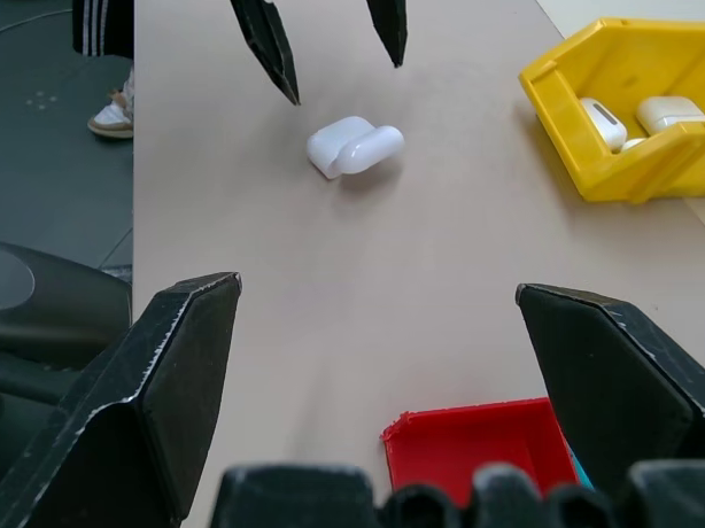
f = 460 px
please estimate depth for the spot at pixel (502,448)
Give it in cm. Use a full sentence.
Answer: From the lens, the spot at pixel (502,448) is about 20.4 cm away.
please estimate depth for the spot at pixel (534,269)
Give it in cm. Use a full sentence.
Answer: From the lens, the spot at pixel (534,269) is about 27.2 cm away.
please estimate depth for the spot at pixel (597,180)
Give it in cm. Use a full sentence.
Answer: From the lens, the spot at pixel (597,180) is about 27.8 cm away.
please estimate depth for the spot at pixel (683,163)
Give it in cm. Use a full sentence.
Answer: From the lens, the spot at pixel (683,163) is about 27.3 cm away.
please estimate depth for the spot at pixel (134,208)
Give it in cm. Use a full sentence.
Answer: From the lens, the spot at pixel (134,208) is about 25.7 cm away.
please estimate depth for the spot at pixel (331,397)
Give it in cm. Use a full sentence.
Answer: From the lens, the spot at pixel (331,397) is about 21.5 cm away.
